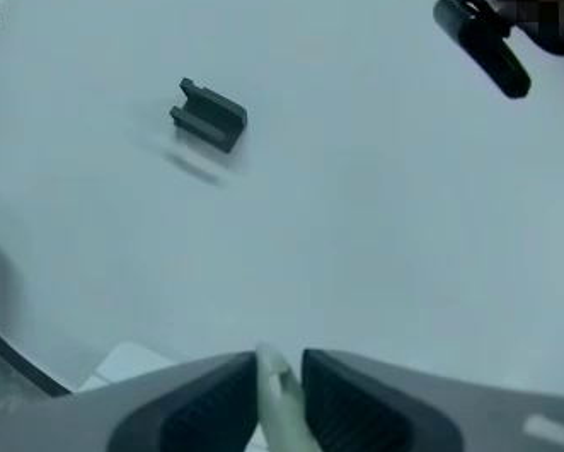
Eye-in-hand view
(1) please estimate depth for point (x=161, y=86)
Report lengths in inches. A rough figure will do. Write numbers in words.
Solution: Twenty-four inches
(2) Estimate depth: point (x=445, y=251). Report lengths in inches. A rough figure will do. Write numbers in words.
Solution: Twenty-eight inches
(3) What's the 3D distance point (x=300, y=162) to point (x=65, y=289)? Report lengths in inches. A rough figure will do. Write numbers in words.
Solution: Thirty-one inches
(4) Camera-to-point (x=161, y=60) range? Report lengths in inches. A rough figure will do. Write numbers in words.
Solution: Twenty-four inches
